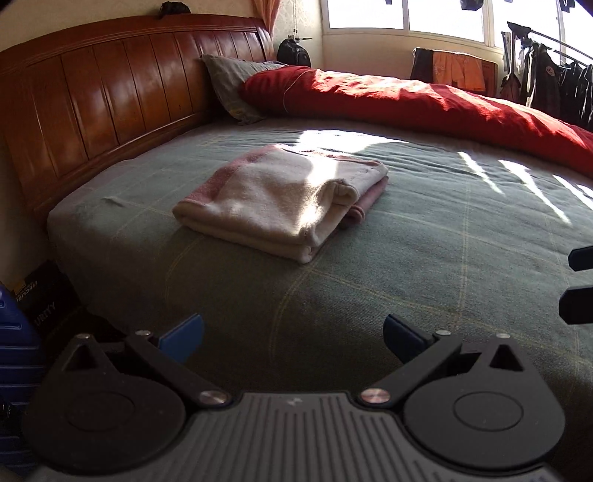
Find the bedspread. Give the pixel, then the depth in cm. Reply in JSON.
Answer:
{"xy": [427, 252], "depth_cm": 28.0}

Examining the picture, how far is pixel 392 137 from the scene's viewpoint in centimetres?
70.8

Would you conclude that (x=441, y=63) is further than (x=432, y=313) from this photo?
Yes

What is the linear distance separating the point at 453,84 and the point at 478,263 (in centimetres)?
181.1

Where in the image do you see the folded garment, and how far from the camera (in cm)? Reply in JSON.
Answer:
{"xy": [281, 196], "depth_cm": 33.0}

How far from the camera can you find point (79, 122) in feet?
1.91

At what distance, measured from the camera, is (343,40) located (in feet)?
6.81

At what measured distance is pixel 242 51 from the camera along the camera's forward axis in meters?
1.17

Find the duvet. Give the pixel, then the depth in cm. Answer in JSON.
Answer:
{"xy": [427, 99], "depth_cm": 73.7}

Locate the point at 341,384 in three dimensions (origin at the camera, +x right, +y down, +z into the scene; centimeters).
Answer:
(4.1, 12.8, 22.2)

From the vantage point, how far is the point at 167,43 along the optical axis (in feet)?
2.59

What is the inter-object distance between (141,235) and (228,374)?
0.761 feet

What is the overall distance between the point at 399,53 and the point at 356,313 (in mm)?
2571

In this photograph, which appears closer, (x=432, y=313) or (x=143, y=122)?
(x=432, y=313)

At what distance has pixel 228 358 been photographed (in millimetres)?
281

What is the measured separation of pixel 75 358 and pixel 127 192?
544 mm

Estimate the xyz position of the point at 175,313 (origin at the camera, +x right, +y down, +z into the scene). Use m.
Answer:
(-0.148, 0.087, 0.306)

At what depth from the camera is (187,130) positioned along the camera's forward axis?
981 mm

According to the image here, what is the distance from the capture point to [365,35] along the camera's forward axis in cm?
196.9

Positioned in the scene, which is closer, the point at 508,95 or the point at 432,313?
the point at 432,313
